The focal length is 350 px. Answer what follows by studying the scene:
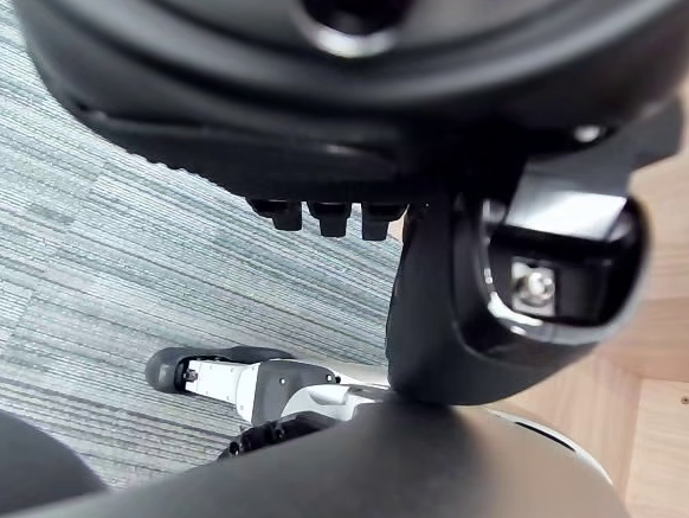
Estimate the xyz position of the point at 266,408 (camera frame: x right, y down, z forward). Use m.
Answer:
(-0.069, 0.134, 0.316)

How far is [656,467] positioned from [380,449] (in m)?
0.762

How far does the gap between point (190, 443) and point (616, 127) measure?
1.776 ft

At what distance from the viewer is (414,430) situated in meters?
0.073

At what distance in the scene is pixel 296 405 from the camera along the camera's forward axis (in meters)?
0.218

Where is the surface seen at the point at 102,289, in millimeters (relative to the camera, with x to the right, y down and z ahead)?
(-300, 39, 453)

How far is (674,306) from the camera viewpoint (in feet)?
1.088

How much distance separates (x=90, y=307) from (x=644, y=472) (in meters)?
0.871

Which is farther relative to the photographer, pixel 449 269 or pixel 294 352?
pixel 294 352

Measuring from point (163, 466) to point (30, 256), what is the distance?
11.85 inches

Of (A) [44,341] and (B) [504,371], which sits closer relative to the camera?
(B) [504,371]

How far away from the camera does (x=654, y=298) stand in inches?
13.21

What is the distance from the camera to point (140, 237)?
473 mm

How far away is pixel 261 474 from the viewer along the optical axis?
57 mm

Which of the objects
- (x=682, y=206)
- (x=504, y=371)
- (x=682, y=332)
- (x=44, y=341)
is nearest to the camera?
(x=504, y=371)

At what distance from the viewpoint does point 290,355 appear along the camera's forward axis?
51.1 cm

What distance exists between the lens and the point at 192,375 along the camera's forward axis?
1.381ft

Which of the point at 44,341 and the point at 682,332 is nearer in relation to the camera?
the point at 682,332

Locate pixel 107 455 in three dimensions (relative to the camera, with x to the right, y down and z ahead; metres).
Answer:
(-0.285, 0.237, 0.432)

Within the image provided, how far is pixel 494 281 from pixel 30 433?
0.092 metres

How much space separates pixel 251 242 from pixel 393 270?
0.226m

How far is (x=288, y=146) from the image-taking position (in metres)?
0.052

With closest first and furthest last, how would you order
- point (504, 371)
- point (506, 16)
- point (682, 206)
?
1. point (506, 16)
2. point (504, 371)
3. point (682, 206)
